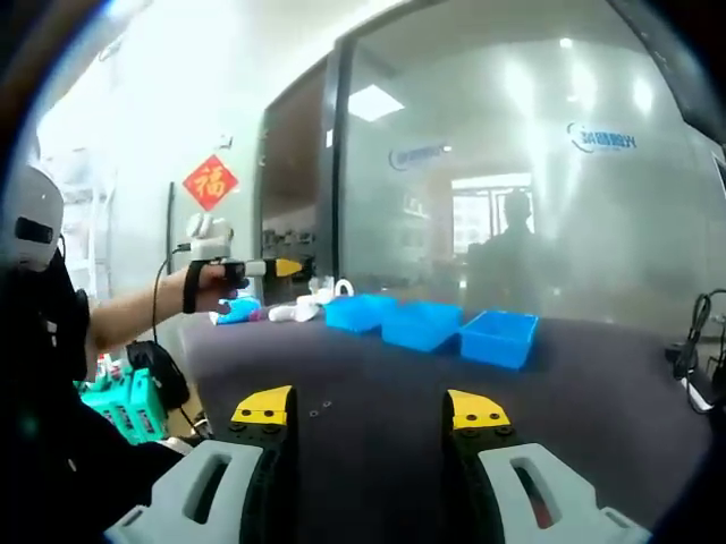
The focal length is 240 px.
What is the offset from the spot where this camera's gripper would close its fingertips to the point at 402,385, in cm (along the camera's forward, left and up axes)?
(17.0, -2.4, -8.5)

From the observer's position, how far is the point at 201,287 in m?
0.287

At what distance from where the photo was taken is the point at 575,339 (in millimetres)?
373

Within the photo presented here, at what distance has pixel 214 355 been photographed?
35.6 centimetres

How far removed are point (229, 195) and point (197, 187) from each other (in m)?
0.268

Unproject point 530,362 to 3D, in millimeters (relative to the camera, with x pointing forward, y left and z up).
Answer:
(324, -256, -136)

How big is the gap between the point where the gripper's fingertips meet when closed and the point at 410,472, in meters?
0.108

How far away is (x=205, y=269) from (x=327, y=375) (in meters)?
0.239

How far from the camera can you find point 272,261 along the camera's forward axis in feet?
1.110

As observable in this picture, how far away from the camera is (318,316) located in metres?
0.649

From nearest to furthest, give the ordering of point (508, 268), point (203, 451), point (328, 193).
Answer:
1. point (203, 451)
2. point (508, 268)
3. point (328, 193)

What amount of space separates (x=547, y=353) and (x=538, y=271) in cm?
30.3

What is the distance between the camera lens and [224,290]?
1.046 ft

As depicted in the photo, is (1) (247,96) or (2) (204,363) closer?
(2) (204,363)

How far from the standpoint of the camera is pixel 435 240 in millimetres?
767

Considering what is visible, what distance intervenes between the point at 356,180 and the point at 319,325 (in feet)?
2.167

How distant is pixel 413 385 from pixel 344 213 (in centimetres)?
86.6

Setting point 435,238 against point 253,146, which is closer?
point 435,238

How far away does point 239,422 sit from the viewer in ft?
0.222

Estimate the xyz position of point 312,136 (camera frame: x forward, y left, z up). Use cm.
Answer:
(121.0, 37.6, 85.4)

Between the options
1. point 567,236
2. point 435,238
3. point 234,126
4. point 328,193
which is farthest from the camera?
point 234,126

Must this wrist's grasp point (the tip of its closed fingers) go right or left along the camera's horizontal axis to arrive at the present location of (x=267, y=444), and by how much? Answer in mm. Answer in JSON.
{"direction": "left", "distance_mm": 46}

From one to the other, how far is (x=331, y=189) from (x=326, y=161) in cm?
15.6

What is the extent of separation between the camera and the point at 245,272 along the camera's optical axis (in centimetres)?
31.1

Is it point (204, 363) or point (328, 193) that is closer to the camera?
point (204, 363)

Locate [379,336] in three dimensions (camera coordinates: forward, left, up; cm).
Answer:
(49.8, -0.8, -11.7)

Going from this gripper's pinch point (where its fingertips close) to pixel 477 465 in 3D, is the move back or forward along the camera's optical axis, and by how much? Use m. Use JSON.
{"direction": "back", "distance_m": 0.078}
